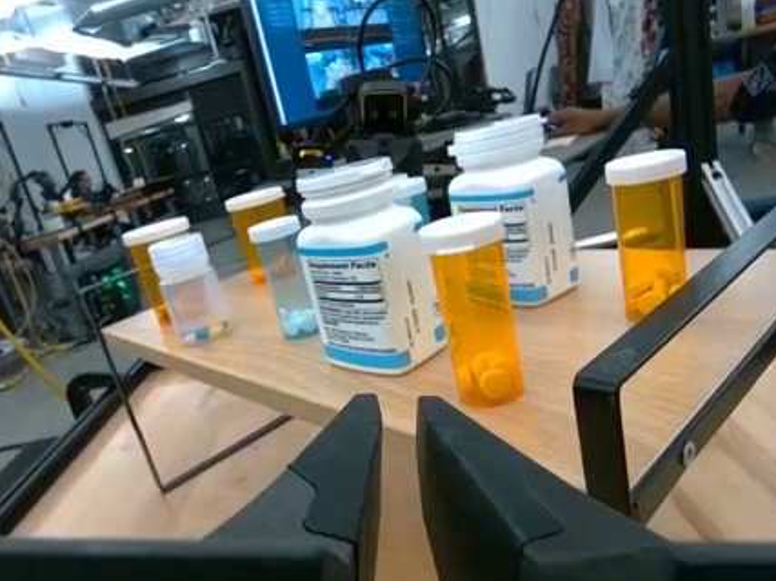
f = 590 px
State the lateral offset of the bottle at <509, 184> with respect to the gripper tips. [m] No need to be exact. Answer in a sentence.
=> The horizontal offset in the image from the tool tip to the bottle at <509, 184> is 0.06 m right.
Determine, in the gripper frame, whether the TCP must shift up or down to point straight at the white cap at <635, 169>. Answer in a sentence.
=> For pointing at the white cap at <635, 169>, the required vertical shift in the tool frame is up.
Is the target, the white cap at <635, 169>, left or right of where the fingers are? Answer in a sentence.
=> To bring the tool in line with the white cap at <635, 169>, nudge it right.
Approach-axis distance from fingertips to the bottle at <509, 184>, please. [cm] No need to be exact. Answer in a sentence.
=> Ignoring sideways offset, the bottle at <509, 184> is ahead of the fingertips along the tool axis by 17 cm.
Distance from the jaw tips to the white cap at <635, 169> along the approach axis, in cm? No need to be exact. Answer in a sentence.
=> For the fingertips to be even with the white cap at <635, 169>, the arm must advance 12 cm.
